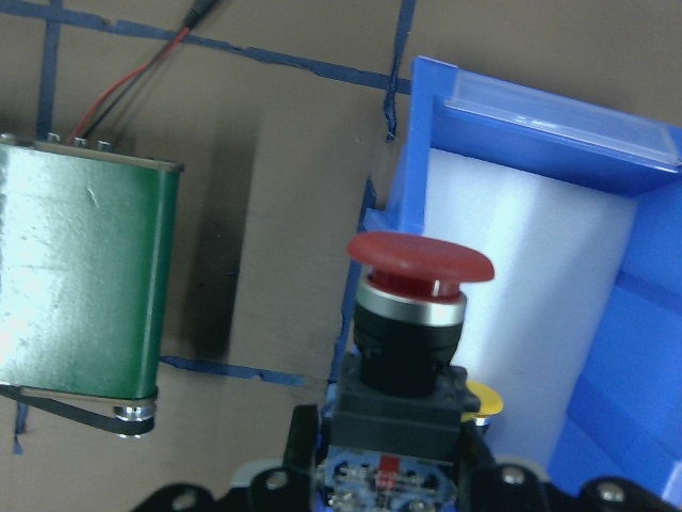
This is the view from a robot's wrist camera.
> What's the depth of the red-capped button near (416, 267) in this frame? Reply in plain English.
The camera sees the red-capped button near (416, 267) at a depth of 5.2 in.
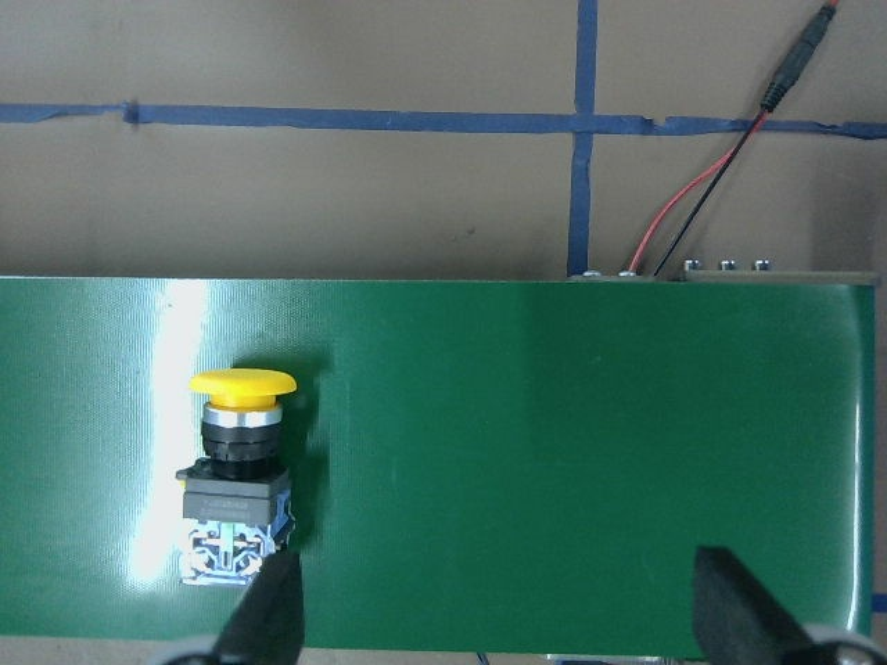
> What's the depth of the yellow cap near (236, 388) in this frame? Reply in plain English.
The camera sees the yellow cap near (236, 388) at a depth of 9.7 in.
